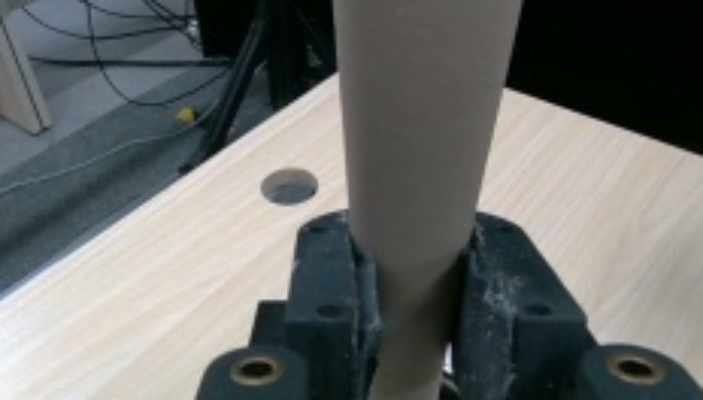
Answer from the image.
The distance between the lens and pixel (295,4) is 1.461 metres.
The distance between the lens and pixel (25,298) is 0.470 metres.
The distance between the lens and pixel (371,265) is 0.094 metres.
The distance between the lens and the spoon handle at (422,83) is 0.073 metres.
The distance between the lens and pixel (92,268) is 0.492 metres.
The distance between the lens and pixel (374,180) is 0.085 metres.
